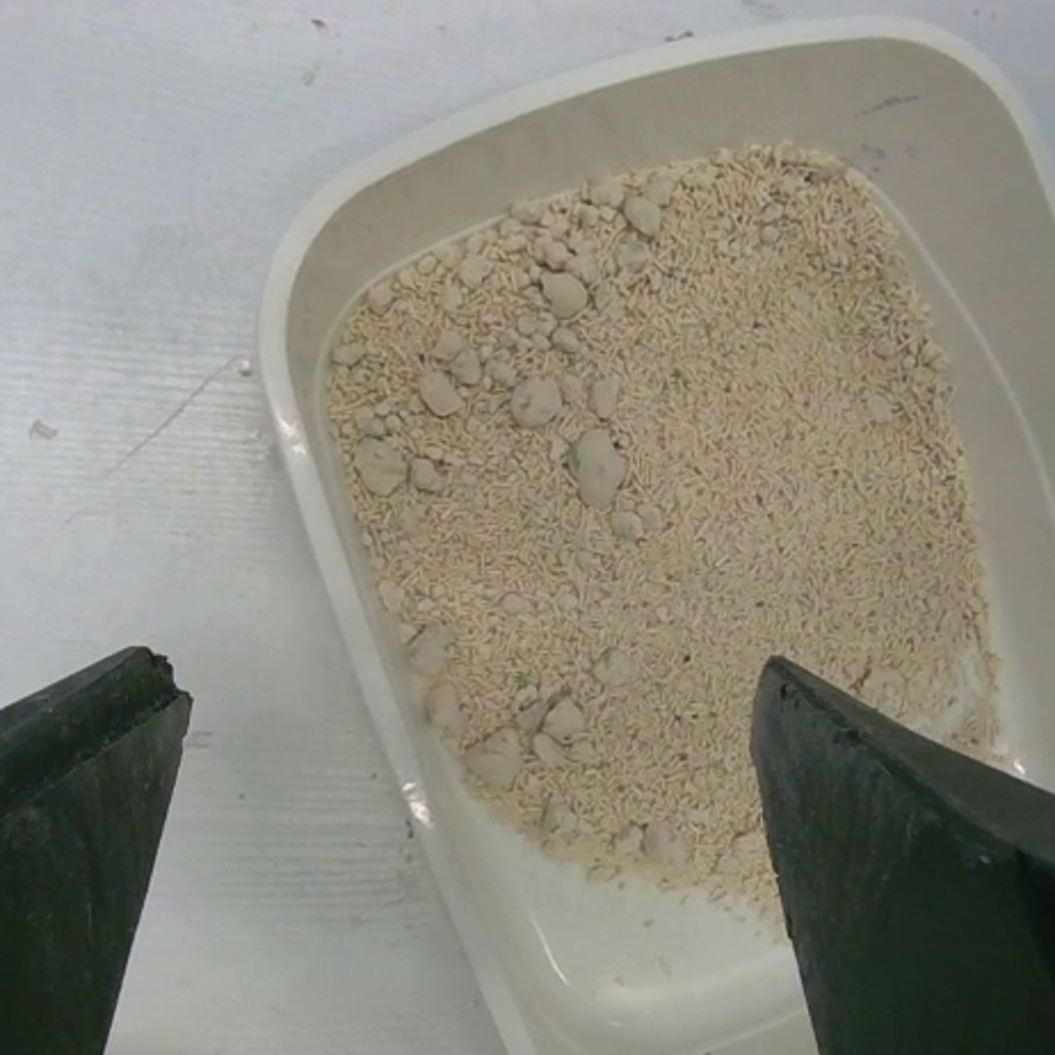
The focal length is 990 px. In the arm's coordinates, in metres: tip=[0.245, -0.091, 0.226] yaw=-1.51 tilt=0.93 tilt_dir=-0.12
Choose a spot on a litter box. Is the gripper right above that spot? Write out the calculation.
Litter box: at (295, 295)
Going straight down, the gripper lands at: (361, 624)
Error right in the image ~ -0.021 m
Error up in the image ~ 0.095 m
Image right, in the arm's axes = (cos(yaw), sin(yaw)) = (cos(-1.51), sin(-1.51)) = (0.061, -0.998)
Image up, in the arm's axes = (-sin(yaw), cos(yaw)) = (0.998, 0.061)
Move = error right * image right + error up * image up = -0.021 * (0.061, -0.998) + 0.095 * (0.998, 0.061) = (0.094, 0.027) m
Target = tip + move = (0.245, -0.091) + (0.094, 0.027) = (0.339, -0.064) m
Distance to move = sqrt(0.094**2 + 0.027**2) = 0.098 m
Lined up (within 0.02 m)? 0.098 >= 0.02, so no
